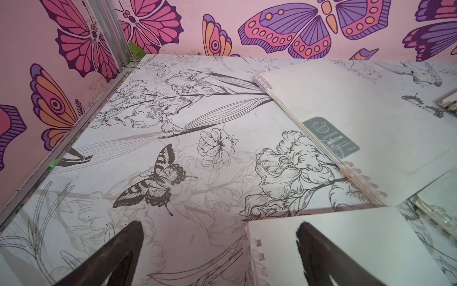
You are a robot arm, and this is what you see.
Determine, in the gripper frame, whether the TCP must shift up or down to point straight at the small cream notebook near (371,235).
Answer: down
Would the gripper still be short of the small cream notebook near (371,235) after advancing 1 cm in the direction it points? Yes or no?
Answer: yes
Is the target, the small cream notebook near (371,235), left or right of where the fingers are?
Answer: right
